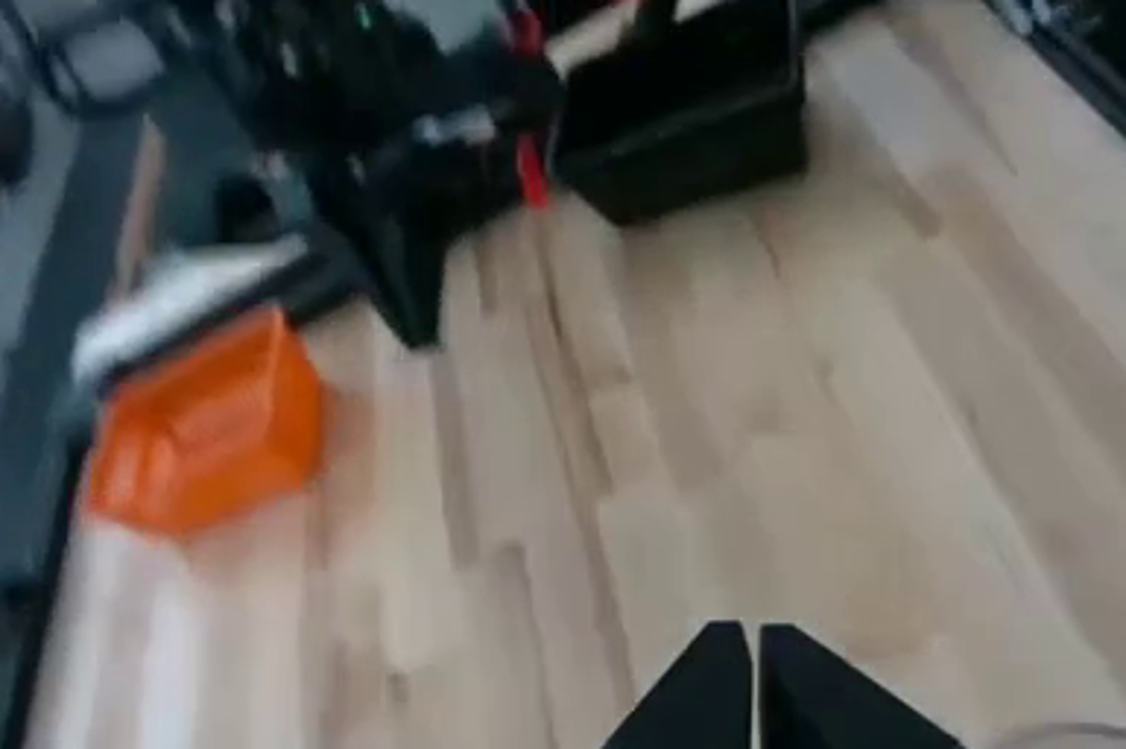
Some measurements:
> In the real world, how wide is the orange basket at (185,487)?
Around 16.4 centimetres across.
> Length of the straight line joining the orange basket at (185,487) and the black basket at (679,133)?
About 37.2 centimetres, straight-line.
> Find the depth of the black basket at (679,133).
It's about 52.6 centimetres away.
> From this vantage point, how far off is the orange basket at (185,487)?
About 59.1 centimetres.
